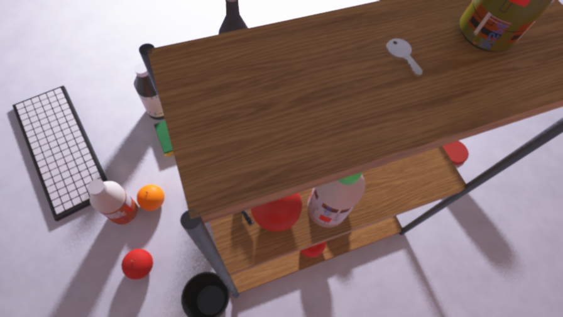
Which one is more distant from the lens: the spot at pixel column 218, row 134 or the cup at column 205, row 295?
the cup at column 205, row 295
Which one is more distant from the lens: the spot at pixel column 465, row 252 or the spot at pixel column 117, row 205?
the spot at pixel column 465, row 252
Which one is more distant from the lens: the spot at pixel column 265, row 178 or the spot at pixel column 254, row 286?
the spot at pixel column 254, row 286
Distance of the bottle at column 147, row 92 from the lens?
around 80.3 centimetres
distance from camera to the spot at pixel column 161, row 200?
around 77.4 centimetres
